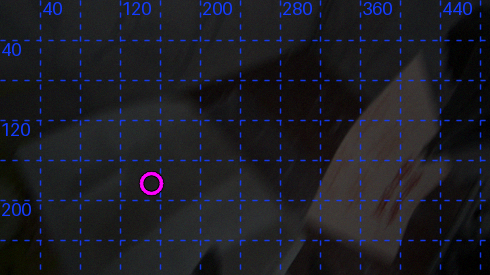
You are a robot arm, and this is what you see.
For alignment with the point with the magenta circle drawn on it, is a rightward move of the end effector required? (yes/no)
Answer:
No
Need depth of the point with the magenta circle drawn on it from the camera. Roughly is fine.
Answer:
About 10 inches
